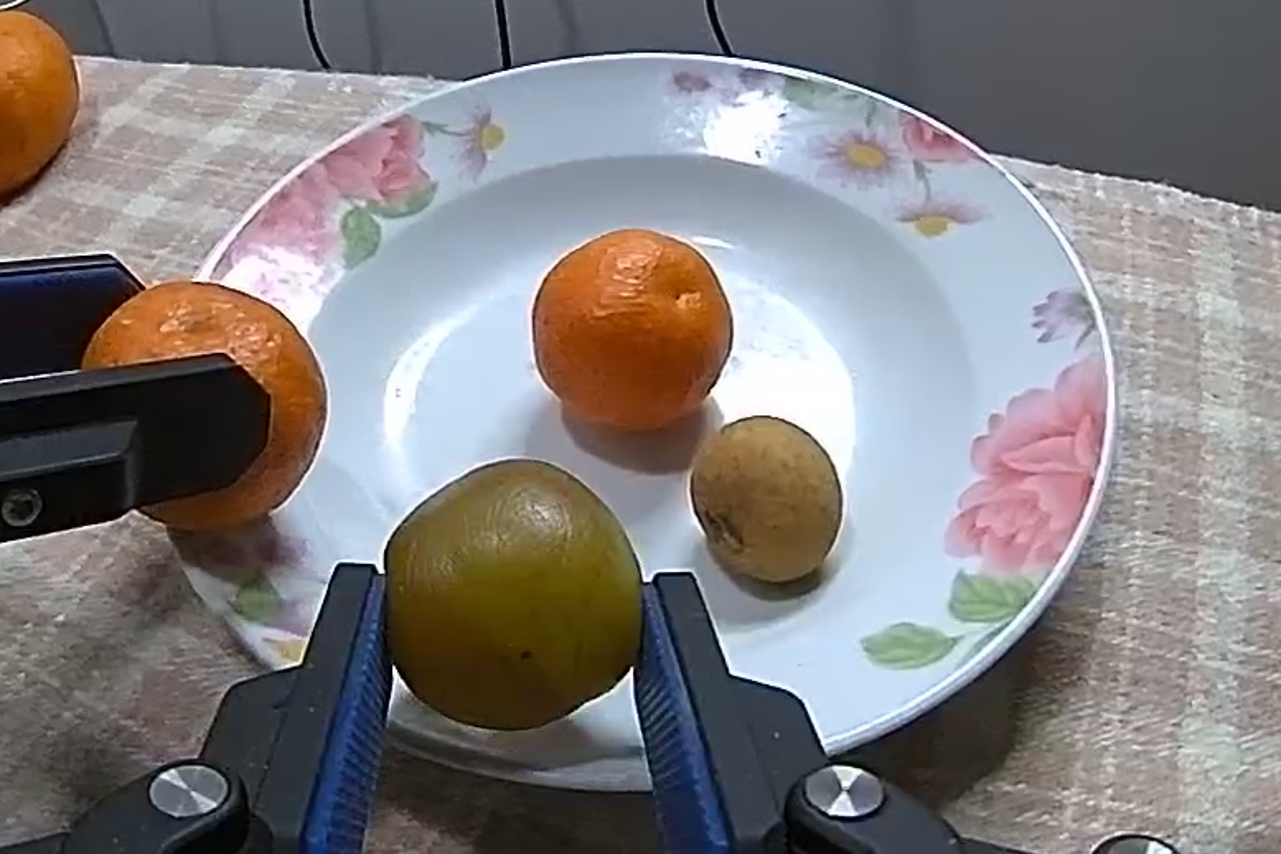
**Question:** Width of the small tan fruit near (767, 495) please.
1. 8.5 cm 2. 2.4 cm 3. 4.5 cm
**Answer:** 2

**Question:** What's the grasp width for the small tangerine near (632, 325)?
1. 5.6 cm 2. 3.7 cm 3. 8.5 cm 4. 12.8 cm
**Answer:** 2

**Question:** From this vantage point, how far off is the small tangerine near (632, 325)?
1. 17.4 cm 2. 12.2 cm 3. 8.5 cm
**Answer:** 1

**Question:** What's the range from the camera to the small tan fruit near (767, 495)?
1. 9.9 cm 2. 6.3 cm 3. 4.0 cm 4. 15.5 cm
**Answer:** 4

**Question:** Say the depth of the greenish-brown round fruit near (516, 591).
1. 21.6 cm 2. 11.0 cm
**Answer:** 2

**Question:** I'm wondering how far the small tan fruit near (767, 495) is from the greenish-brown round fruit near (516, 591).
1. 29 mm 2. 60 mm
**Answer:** 2

